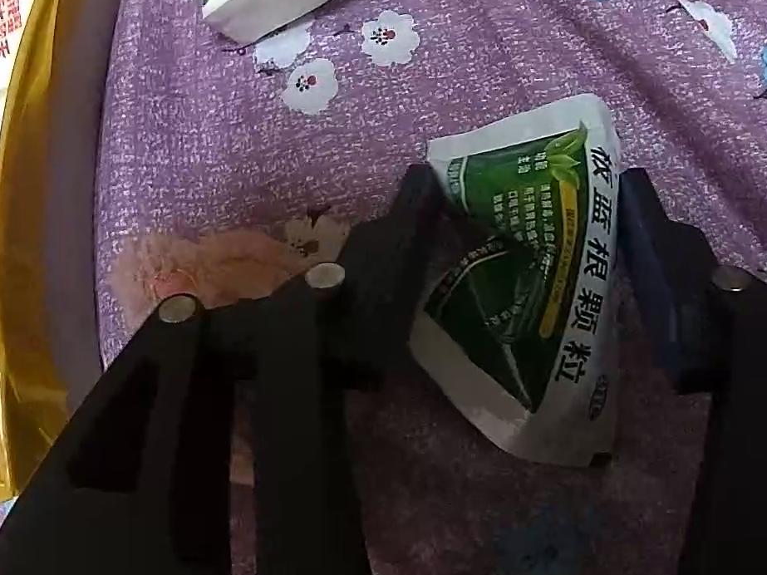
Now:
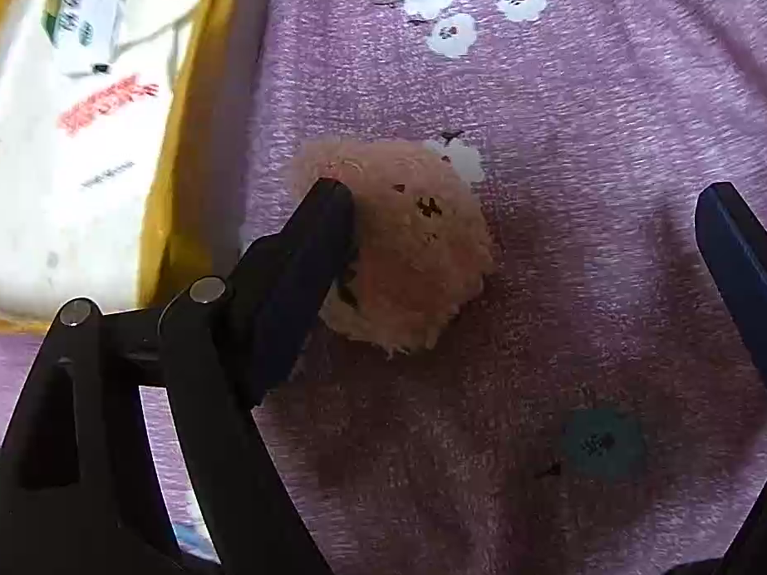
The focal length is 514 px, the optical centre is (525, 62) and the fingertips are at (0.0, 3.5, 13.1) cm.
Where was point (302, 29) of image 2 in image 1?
[140, 88]
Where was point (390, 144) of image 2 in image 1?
[230, 239]
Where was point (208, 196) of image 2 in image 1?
[50, 308]
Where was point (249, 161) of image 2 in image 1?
[96, 255]
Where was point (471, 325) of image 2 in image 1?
[369, 441]
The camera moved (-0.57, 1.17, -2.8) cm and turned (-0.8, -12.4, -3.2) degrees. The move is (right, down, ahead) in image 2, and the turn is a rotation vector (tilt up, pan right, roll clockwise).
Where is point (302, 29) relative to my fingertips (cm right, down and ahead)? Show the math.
In image 1: (140, 88)
Lens distortion: too large to triangulate
Depth by eye ~ 16.8 cm
Right of the camera ~ -7.8 cm
Down from the camera ~ -1.1 cm
From the fingertips = (right, down, depth) - fingertips = (-7.8, -1.1, 16.8) - (0.0, 3.5, 13.1) = (-7.8, -4.6, 3.7) cm
Is that point where the fingertips would close? no
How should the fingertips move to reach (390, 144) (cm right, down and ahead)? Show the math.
In image 1: (230, 239)
Lens distortion: too large to triangulate
Depth by eye ~ 13.1 cm
Right of the camera ~ -3.6 cm
Down from the camera ~ 2.2 cm
From the fingertips = (right, down, depth) - fingertips = (-3.6, 2.2, 13.1) - (0.0, 3.5, 13.1) = (-3.6, -1.3, 0.0) cm
Is that point where the fingertips would close? maybe
